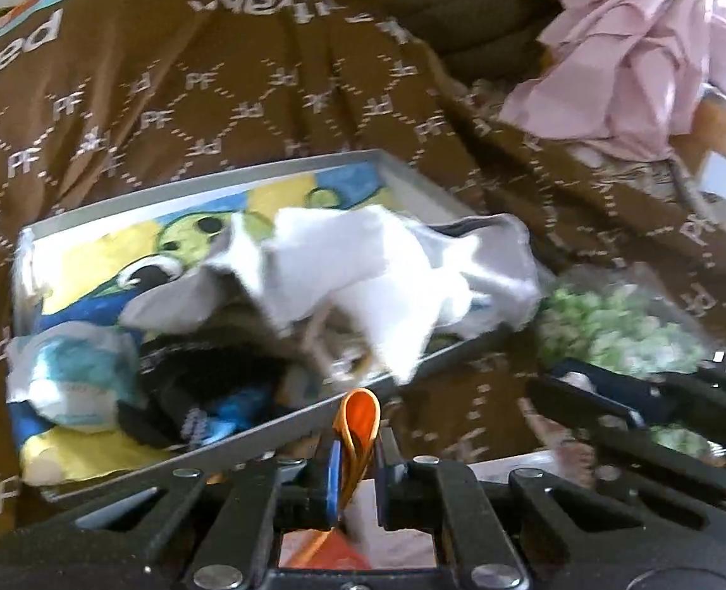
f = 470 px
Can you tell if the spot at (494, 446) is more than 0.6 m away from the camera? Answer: No.
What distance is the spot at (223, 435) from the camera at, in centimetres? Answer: Somewhere near 21.2 cm.
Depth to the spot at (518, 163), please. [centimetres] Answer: Roughly 48.2 cm.
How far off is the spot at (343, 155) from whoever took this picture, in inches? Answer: Roughly 18.1 in.
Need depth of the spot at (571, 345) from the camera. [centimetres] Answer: Looks like 28.5 cm.
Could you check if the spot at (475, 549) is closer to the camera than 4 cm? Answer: No.
